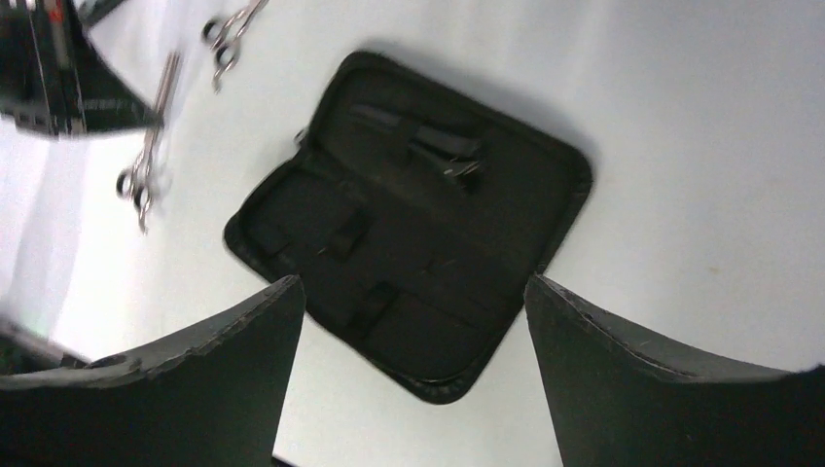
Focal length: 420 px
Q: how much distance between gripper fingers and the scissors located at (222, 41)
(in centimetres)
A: 35.4 centimetres
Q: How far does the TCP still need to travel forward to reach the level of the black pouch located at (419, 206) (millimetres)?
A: 123 millimetres
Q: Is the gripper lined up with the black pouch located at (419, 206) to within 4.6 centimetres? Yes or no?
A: no
